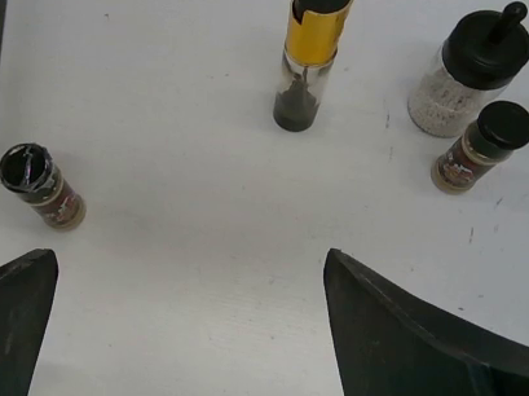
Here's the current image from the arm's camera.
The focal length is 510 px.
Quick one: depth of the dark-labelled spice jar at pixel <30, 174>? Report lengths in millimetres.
379 millimetres

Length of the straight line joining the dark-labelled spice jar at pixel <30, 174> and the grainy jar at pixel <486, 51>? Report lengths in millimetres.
366 millimetres

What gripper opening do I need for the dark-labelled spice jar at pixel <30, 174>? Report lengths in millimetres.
36 millimetres

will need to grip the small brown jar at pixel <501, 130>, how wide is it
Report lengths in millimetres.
36 millimetres

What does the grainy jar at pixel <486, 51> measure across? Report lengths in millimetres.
61 millimetres

